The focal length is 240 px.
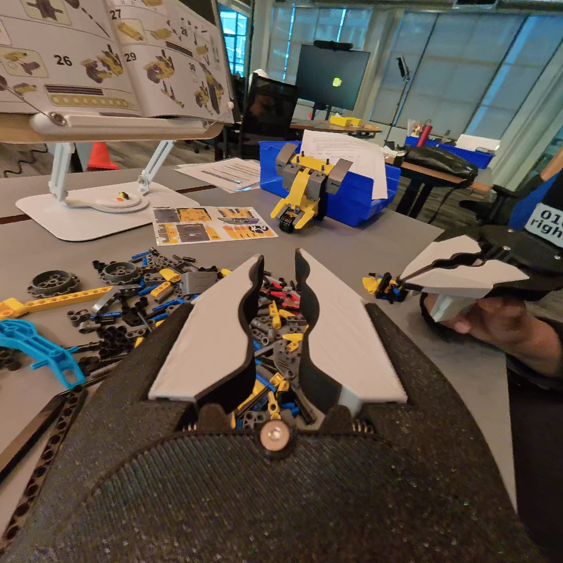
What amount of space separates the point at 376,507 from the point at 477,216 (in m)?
2.352

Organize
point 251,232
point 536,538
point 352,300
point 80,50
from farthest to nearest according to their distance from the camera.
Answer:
1. point 251,232
2. point 80,50
3. point 536,538
4. point 352,300

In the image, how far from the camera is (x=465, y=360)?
10.77 inches

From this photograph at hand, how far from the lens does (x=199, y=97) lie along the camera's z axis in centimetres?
35.0

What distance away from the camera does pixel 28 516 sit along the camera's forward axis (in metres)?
0.123

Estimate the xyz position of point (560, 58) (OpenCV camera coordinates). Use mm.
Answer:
(4657, -3726, 4120)

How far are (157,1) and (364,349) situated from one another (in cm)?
43.9

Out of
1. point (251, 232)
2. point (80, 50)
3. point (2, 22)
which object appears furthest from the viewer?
point (251, 232)

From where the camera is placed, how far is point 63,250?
0.296m

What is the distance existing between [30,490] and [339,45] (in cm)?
686.6

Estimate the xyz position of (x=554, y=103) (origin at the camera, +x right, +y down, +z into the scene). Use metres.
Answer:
(4.739, -3.105, 4.293)

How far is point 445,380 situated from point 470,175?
171.9 cm

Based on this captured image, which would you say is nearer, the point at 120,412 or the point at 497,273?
the point at 120,412

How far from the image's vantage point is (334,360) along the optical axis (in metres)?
0.073

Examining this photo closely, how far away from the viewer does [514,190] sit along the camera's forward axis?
4960 millimetres

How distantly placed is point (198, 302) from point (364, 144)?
73.7cm

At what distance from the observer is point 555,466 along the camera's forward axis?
0.185m

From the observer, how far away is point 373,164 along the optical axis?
24.18 inches

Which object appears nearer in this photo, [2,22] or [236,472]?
[236,472]

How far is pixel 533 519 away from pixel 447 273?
172 mm

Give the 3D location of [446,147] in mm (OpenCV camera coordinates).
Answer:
(1369, -1118, 2045)

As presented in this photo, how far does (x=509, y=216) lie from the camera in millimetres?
1648

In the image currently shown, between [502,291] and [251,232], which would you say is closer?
[502,291]
